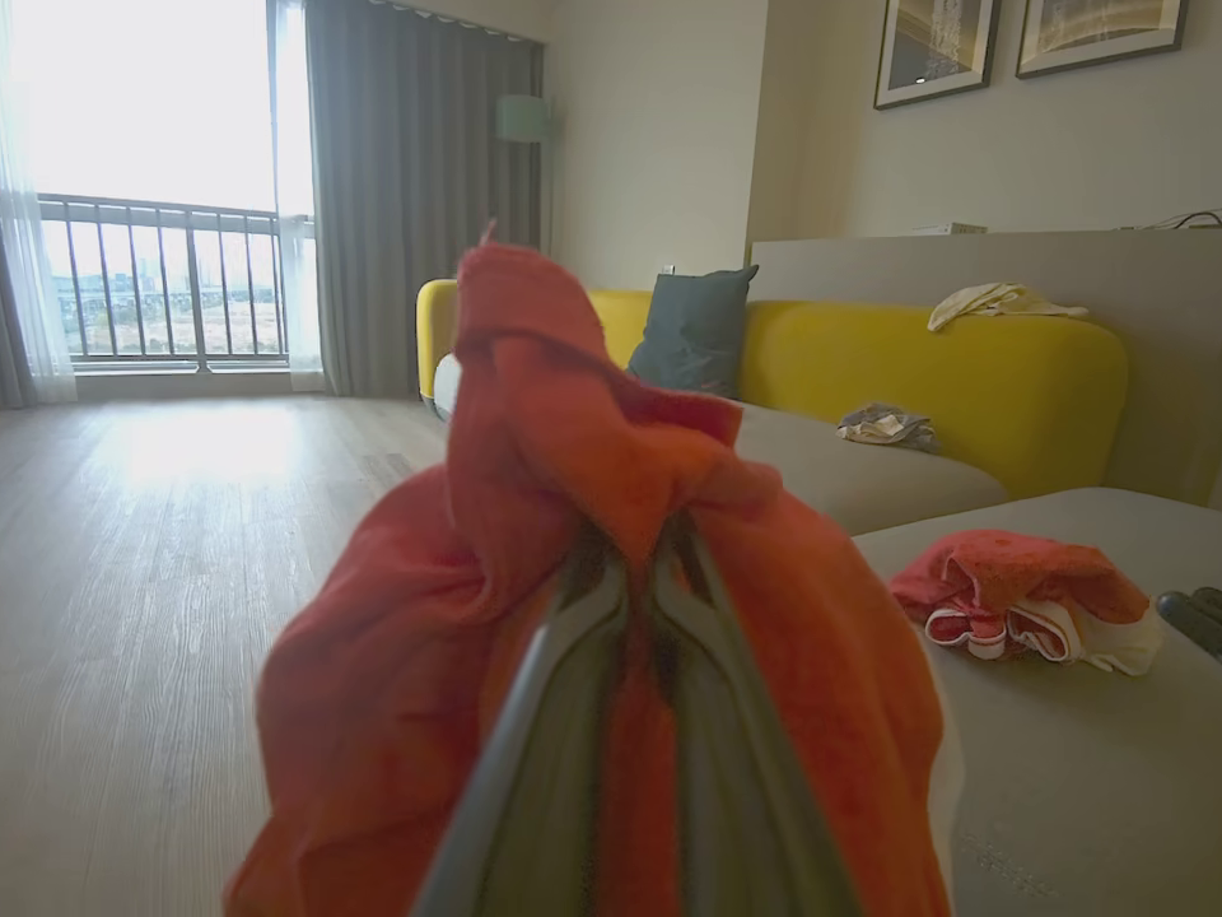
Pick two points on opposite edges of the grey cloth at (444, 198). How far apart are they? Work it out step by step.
True span ≈ 120.4 cm
Opposite edges: (317, 198), (539, 198)
Span in the image = 539 - 317 = 222 px
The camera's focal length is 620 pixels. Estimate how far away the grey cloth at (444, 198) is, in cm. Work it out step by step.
Distance from the camera = focal length * true span / span in the image = 620 * 120.4 / 222 = 336.3 cm
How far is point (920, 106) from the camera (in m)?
2.059
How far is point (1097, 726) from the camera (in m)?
0.455
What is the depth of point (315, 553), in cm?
144.7
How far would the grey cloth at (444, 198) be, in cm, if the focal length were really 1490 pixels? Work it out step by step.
Distance from the camera = focal length * true span / span in the image = 1490 * 120.4 / 222 = 808.1 cm
